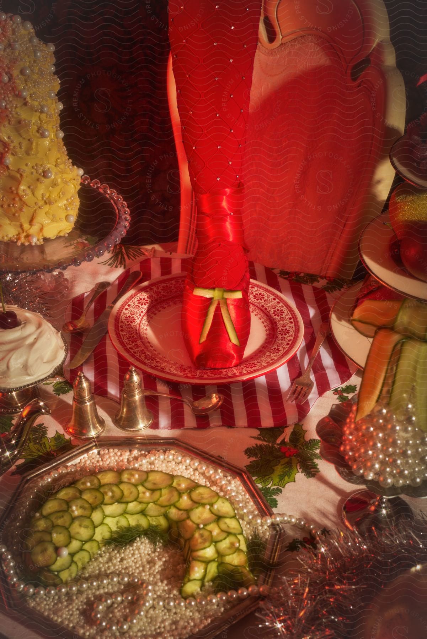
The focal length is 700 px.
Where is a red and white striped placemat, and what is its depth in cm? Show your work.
Location: (236, 396)
Endpoints: (70, 352), (354, 370)
Size in pixels = √((354 - 70)² + (370 - 352)²) = 285 px
True size ≈ 39.0 cm
Distance from the camera = focal length × true size / size in pixels = 700 × 39.0 / 285 = 95.8 cm
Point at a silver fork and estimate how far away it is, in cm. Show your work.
Location: (305, 379)
Endpoints: (295, 400), (327, 321)
Size in pixels = √((327 - 295)² + (400 - 321)²) = 85 px
True size ≈ 11.7 cm
Distance from the camera = focal length × true size / size in pixels = 700 × 11.7 / 85 = 96.4 cm
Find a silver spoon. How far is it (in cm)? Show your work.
Location: (196, 403)
Endpoints: (143, 393), (220, 405)
Size in pixels = √((220 - 143)² + (405 - 393)²) = 78 px
True size ≈ 10.2 cm
Distance from the camera = focal length × true size / size in pixels = 700 × 10.2 / 78 = 91.5 cm
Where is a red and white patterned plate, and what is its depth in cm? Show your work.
Location: (166, 344)
Endpoints: (108, 329), (302, 338)
Size in pixels = √((302 - 108)² + (338 - 329)²) = 194 px
True size ≈ 26.8 cm
Distance from the camera = focal length × true size / size in pixels = 700 × 26.8 / 194 = 96.7 cm
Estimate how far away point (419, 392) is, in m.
0.80
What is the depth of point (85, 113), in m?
0.88
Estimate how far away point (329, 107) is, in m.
0.90
